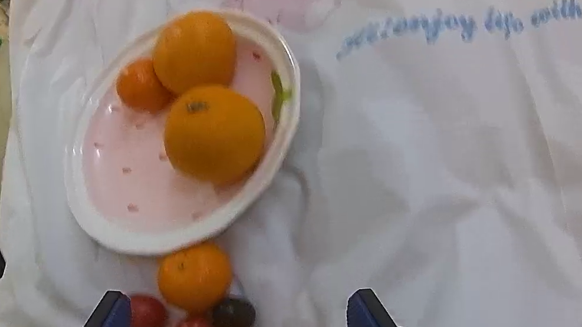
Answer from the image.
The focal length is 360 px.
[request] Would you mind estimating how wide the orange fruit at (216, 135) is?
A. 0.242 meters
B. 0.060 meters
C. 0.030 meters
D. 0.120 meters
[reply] B. 0.060 meters
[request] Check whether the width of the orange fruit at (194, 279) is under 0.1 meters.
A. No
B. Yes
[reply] B. Yes
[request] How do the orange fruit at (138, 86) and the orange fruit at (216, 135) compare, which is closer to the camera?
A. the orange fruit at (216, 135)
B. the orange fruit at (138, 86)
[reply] A. the orange fruit at (216, 135)
